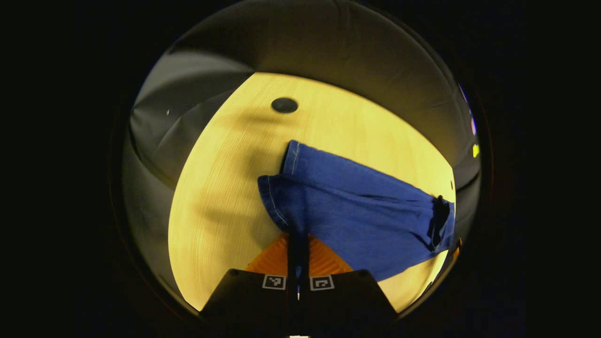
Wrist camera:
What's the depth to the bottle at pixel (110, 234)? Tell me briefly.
I can't answer that: there isn't a bottle in the photo.
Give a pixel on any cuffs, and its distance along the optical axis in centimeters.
(274, 195), 17.8 cm
